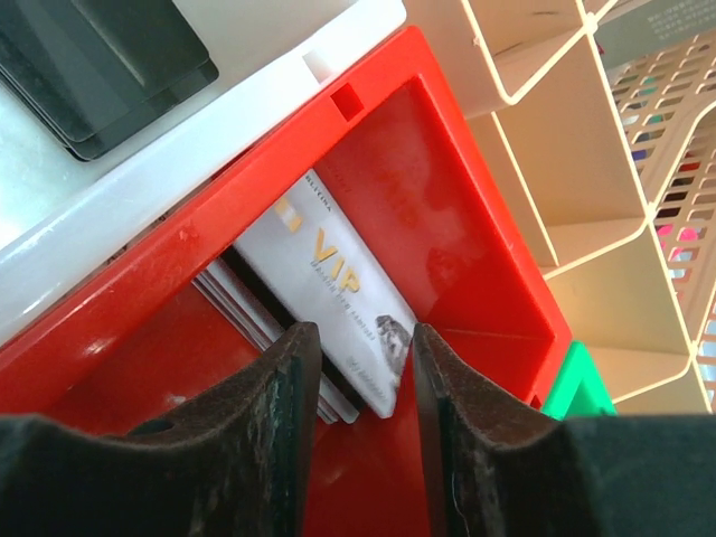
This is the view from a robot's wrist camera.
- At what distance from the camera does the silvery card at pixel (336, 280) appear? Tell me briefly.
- It's roughly 7.1 inches from the lens.
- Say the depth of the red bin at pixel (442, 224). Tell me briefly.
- The camera is 6.1 inches from the red bin at pixel (442, 224).
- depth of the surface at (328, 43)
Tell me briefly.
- 4.3 inches from the camera.
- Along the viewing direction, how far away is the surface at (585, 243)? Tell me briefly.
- 7.8 inches, roughly.
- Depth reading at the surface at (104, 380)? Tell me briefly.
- 5.7 inches, roughly.
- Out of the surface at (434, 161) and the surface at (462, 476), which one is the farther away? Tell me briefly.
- the surface at (434, 161)
